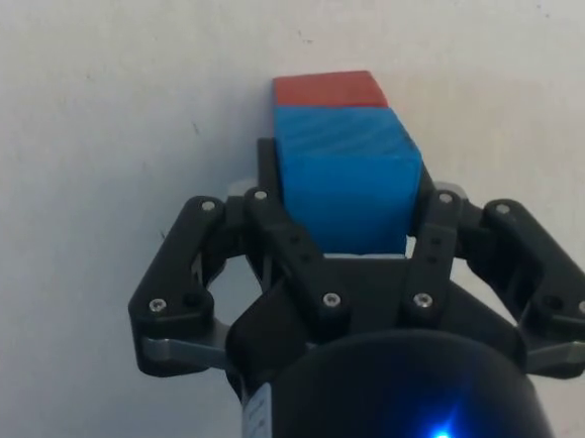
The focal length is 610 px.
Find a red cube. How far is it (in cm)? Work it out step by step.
Position in the image: (327, 91)
Opposite edges: (274, 90), (379, 88)
Apparent size = sqrt((379 - 274)^2 + (90 - 88)^2) = 105 px
Real size: about 4.9 cm
Depth = focal length * real size / apparent size = 610 * 4.9 / 105 = 28.5 cm
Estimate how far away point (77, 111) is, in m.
0.322
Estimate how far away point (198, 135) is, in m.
0.329
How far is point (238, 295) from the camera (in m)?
0.382
